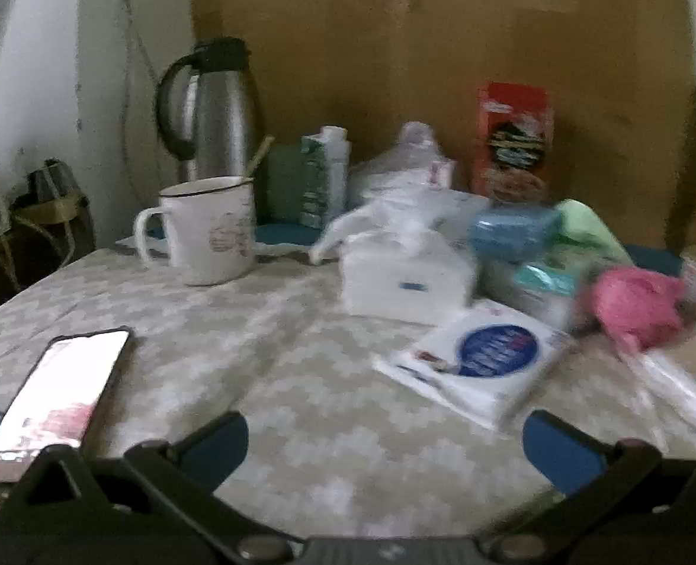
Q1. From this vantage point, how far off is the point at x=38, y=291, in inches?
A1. 14.2 inches

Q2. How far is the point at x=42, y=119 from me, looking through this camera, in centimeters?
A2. 56.2 centimeters

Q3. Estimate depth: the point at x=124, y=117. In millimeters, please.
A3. 648 millimeters

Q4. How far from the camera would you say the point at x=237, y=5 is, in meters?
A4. 0.549 meters

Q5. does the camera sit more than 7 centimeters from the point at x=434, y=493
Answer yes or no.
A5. yes

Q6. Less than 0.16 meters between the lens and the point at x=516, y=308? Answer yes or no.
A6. no

